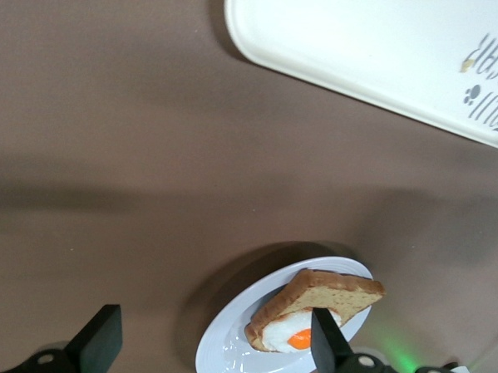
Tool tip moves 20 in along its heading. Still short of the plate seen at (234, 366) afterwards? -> No.
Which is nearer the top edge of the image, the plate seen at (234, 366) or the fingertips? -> The fingertips.
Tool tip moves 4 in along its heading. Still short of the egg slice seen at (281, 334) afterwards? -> Yes.
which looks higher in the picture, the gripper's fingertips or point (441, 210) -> Point (441, 210).
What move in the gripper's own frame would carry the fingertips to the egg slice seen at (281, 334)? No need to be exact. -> Right: 2 in, then down: 4 in, then forward: 7 in.
